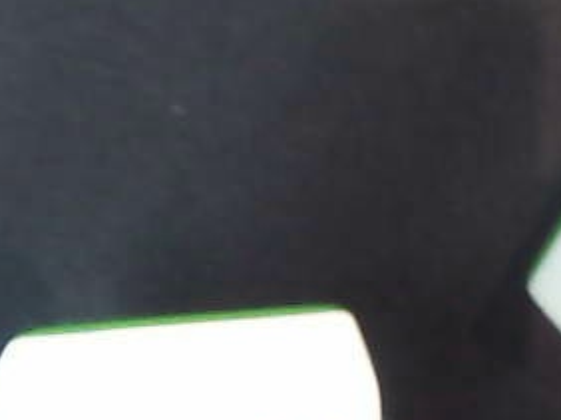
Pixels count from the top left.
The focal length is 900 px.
Based on this photo, what's the distance between the point at (x=382, y=116) and the point at (x=233, y=166) in meters?

~0.023 metres

Distance from camera: which is greater, the point at (x=357, y=409) or the point at (x=52, y=148)?

the point at (x=52, y=148)

Is the point at (x=233, y=166) less than 0.07 metres from the camera? True or false?

false

please estimate depth for the point at (x=24, y=166)
Give it in meters.

~0.132 metres

